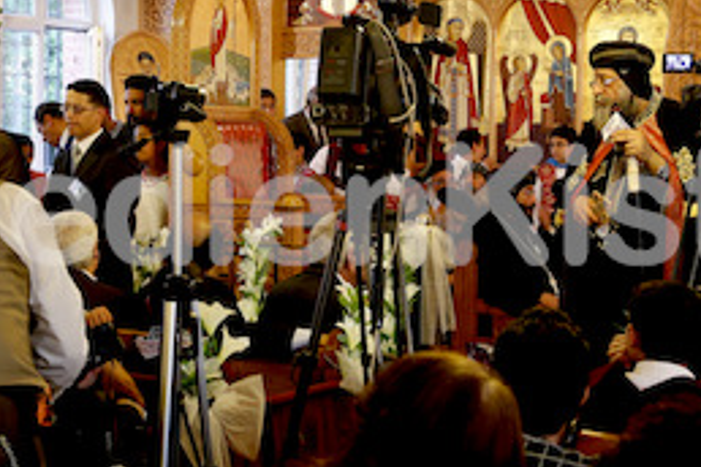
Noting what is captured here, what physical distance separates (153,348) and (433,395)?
2.00 meters

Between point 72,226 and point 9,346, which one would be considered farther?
point 72,226

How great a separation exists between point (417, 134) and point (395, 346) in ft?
2.57

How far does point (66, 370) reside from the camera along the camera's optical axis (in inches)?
150

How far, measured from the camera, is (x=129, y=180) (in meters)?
6.36

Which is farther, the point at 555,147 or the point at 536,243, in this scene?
the point at 555,147

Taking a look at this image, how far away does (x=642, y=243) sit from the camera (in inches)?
267

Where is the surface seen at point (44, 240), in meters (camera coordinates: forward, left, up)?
(3.69, 0.81, -0.02)

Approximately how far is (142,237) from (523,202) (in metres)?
3.79

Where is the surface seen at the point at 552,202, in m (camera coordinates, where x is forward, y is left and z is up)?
(10.34, -1.46, 0.23)

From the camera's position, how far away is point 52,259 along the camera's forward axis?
3705 mm

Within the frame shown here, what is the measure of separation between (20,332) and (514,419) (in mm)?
1772

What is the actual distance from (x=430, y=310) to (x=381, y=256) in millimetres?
2169

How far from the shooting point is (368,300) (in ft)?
16.1

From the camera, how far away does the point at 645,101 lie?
6385 mm

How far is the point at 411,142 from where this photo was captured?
14.8 feet

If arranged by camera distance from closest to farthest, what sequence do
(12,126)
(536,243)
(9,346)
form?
(9,346) → (536,243) → (12,126)

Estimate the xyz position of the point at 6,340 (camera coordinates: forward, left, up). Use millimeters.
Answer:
(3561, 879, -275)

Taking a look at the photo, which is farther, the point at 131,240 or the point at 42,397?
the point at 131,240

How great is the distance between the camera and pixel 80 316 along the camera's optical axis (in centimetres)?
382

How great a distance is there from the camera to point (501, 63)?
14.2 meters

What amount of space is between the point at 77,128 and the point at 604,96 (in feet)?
8.39

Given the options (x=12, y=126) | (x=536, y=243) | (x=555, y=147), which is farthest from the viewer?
(x=12, y=126)
